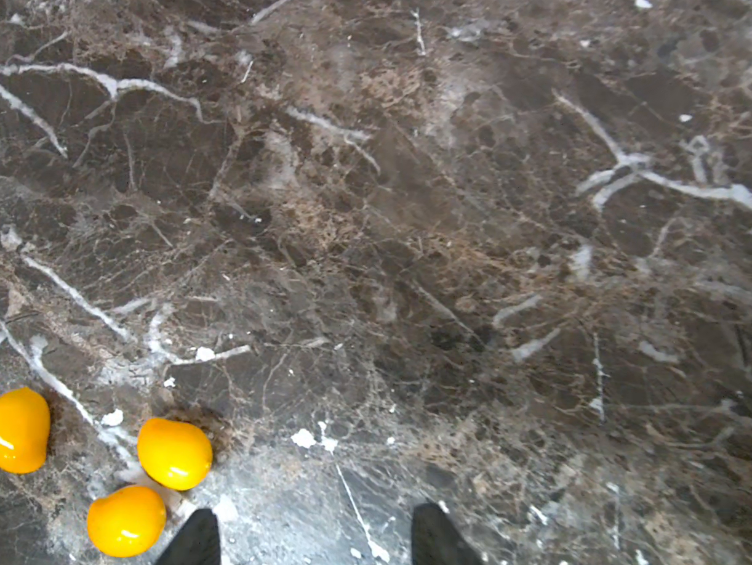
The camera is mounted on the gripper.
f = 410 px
With only rightward moves allowed in the camera's view, which of the small yellow-orange oval plastic fruit near (x=19, y=412) or the glossy yellow-orange oval fruit near (x=175, y=451) should be moved to close the gap between them?
=> the small yellow-orange oval plastic fruit
If the small yellow-orange oval plastic fruit near (x=19, y=412) got shoved away from the glossy yellow-orange oval fruit near (x=175, y=451), would it move to the right from the camera's view?
=> no
